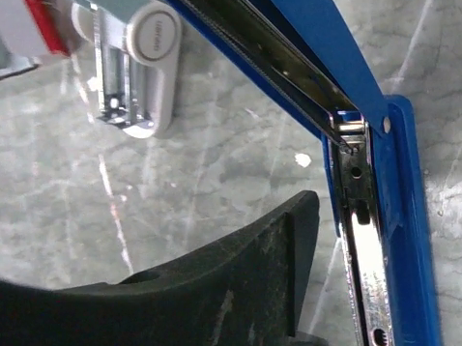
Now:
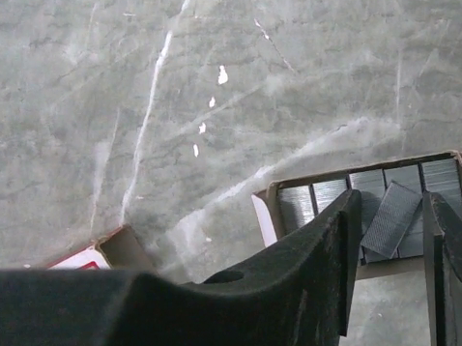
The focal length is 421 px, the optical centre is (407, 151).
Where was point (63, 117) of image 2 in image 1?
out of view
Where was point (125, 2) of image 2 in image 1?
out of view
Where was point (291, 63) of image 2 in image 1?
out of view
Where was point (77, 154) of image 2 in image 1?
out of view
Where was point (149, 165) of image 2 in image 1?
out of view
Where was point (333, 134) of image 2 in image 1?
out of view
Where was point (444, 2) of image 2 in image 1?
out of view
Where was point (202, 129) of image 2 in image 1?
out of view
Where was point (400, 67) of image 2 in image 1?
out of view
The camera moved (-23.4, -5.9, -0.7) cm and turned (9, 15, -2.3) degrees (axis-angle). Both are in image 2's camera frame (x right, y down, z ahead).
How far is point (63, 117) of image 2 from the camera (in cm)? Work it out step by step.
Match in image 1: out of view, so can't triangulate
Depth ≈ 15.8 cm
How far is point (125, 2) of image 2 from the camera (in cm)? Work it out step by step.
Match in image 1: out of view, so can't triangulate
Depth ≈ 15.1 cm
